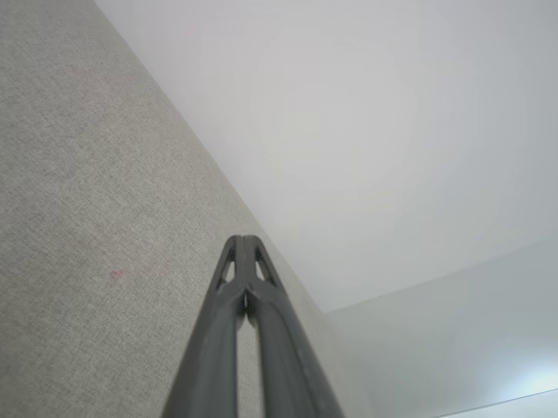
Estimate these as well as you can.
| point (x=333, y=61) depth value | 511 mm |
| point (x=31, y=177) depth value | 159 mm |
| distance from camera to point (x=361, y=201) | 691 mm |
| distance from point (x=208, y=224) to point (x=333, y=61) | 382 mm |
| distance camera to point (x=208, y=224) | 317 mm |
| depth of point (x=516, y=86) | 542 mm |
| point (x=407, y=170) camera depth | 646 mm |
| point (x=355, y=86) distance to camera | 539 mm |
